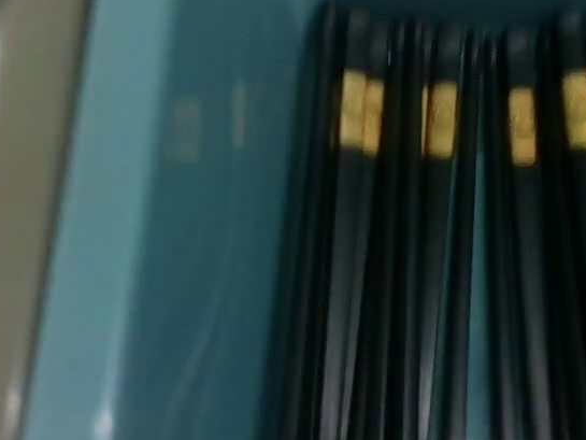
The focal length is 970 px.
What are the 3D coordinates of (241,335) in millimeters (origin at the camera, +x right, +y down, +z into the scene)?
(-12, 26, 218)

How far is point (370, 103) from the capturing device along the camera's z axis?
0.852ft

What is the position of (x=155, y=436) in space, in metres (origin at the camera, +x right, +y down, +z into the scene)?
(-0.025, 0.039, 0.175)

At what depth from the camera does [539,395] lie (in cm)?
22.5

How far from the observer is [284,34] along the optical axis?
25.4 centimetres

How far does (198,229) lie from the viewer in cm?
19.6

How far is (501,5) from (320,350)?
0.108m

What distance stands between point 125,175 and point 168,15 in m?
0.034

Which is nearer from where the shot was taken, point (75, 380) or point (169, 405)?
point (75, 380)

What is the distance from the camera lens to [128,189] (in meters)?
0.169

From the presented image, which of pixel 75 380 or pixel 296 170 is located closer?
pixel 75 380

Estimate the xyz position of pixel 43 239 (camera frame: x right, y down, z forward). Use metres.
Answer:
(-0.042, 0.003, 0.168)

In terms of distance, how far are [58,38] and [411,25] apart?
11.6 cm

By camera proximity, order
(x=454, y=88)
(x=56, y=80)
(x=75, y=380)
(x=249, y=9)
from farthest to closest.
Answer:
(x=454, y=88) → (x=249, y=9) → (x=56, y=80) → (x=75, y=380)

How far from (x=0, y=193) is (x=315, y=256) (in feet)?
0.299

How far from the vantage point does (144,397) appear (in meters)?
0.171

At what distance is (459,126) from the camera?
0.256m

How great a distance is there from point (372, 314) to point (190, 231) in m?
0.063

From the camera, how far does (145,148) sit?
0.568 feet

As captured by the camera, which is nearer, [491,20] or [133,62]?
[133,62]

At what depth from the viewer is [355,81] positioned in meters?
0.260

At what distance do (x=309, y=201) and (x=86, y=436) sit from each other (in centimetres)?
10.7

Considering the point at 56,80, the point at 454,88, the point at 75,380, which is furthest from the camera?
the point at 454,88
